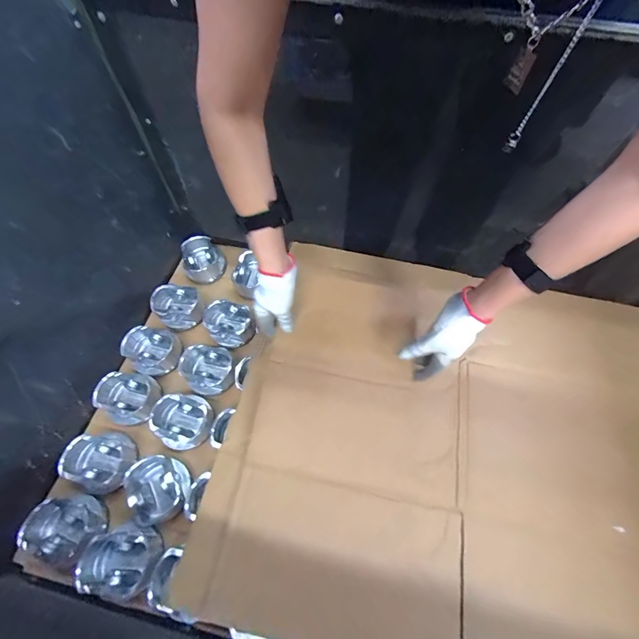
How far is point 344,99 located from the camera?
0.585m

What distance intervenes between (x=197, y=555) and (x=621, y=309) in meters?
0.930

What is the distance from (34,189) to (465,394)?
0.716 metres

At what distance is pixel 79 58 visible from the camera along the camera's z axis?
16.99 inches

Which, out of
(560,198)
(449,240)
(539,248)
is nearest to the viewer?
(539,248)

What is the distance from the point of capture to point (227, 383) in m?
0.608

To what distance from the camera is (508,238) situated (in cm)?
62.0

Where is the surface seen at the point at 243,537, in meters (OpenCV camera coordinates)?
(-0.106, 0.304, 0.445)

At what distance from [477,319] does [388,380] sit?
18.0 centimetres

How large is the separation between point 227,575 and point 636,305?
0.915 m

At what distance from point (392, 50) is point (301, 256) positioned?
0.386 m

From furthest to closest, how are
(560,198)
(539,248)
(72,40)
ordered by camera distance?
(560,198)
(72,40)
(539,248)

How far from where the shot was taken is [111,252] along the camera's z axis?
0.562 meters

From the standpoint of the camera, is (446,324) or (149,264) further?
(149,264)

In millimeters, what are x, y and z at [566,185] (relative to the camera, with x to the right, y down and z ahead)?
(420, -227, 541)

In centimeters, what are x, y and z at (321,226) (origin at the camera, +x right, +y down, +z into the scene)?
(0.4, -21.0, 71.7)

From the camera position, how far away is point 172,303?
0.686 m

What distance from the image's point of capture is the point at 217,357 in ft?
2.012

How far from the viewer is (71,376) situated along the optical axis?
590 mm

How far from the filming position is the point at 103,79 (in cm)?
47.6

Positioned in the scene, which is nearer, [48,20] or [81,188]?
[48,20]

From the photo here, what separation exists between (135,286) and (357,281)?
0.435m

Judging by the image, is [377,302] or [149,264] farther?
[149,264]
